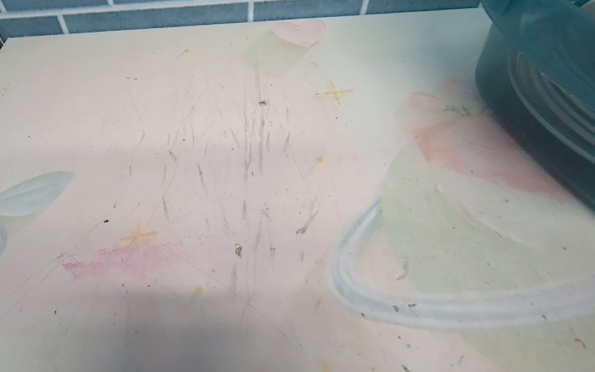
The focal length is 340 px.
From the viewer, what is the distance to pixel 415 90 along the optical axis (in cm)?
32.0

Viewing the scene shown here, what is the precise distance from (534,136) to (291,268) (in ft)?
0.611

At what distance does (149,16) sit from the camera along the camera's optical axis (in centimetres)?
37.1

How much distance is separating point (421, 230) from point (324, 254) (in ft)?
0.205

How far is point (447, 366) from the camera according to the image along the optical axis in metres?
0.184

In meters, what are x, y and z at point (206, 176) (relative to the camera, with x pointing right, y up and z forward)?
(-0.066, 0.006, 0.237)

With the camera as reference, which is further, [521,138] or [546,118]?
[521,138]

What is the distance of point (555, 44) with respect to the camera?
0.226m

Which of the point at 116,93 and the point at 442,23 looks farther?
the point at 442,23

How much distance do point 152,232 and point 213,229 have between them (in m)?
0.040

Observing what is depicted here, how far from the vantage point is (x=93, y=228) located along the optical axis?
0.199 metres

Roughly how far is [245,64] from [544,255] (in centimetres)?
25.4

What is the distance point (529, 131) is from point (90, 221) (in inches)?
11.81

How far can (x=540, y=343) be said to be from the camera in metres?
0.201

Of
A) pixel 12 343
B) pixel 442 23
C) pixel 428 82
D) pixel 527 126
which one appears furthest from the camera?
pixel 442 23

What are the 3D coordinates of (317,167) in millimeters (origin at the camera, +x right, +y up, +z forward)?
(11, 11, 255)

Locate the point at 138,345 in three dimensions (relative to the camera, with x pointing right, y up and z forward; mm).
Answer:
(-83, -79, 162)

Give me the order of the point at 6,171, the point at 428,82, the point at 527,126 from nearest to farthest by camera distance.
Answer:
the point at 6,171
the point at 527,126
the point at 428,82

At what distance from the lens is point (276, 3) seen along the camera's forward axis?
395 millimetres

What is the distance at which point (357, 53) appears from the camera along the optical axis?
349 mm

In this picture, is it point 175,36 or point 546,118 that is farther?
point 175,36

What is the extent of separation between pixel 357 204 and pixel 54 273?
0.196 meters

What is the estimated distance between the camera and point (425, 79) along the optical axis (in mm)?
332
